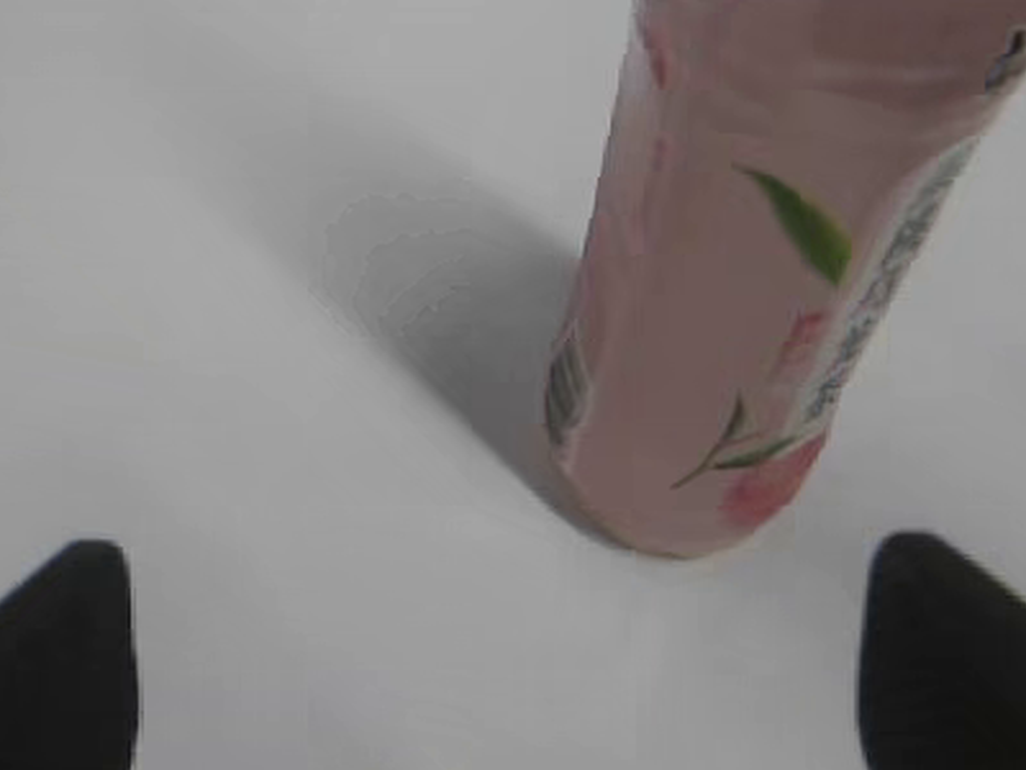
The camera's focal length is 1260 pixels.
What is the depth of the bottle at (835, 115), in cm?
19.7
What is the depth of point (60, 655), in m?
0.100
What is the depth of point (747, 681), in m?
0.277
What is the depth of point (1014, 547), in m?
0.303
